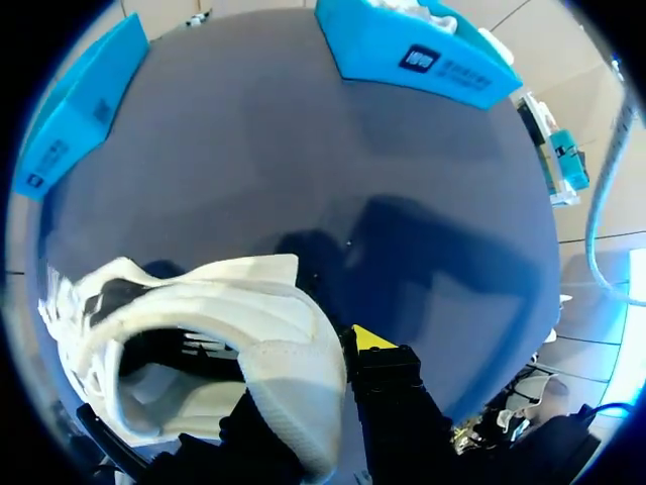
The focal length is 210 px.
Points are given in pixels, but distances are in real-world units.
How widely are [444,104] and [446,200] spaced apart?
210mm

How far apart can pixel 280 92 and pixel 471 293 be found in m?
0.401

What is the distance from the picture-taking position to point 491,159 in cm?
31.5

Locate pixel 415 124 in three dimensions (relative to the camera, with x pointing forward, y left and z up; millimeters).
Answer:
(270, -120, 190)

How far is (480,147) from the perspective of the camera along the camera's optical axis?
0.310 m

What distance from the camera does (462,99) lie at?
30.2cm

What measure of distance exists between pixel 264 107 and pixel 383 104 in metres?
0.170

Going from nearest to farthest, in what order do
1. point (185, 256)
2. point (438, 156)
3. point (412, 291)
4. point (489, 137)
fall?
1. point (185, 256)
2. point (412, 291)
3. point (438, 156)
4. point (489, 137)

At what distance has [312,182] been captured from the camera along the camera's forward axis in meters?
0.227

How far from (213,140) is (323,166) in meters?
0.141

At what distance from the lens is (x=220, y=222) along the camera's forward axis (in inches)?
7.88

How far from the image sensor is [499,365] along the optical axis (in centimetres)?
29.2

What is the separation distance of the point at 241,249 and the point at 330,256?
94mm

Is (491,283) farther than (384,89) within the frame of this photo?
Yes

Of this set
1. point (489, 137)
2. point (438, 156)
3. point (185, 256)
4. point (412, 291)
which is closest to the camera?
point (185, 256)

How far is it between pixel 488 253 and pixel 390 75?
329 millimetres

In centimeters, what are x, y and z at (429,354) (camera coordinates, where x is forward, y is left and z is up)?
(24.8, -12.7, -14.5)

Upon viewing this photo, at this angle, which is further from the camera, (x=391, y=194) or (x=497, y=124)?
(x=497, y=124)

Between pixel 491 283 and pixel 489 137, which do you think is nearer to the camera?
pixel 491 283

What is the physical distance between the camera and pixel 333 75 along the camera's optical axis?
24.5cm

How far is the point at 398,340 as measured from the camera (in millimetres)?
238

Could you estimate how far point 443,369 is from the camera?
0.832ft

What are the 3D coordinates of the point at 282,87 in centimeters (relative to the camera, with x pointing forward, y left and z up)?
(22.5, 7.6, 22.3)
